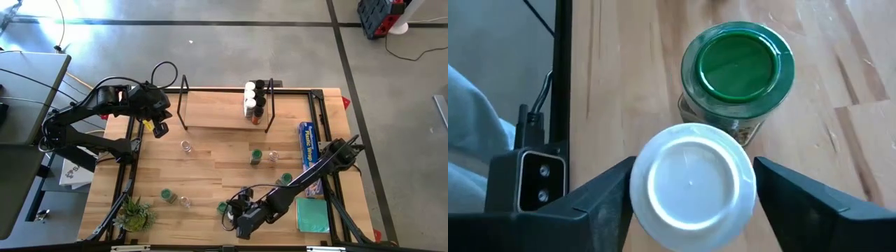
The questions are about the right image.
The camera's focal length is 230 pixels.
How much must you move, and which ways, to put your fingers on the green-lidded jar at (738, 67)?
right by 14 millimetres, then up by 46 millimetres, then back by 2 millimetres
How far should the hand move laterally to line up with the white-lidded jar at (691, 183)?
left by 5 millimetres
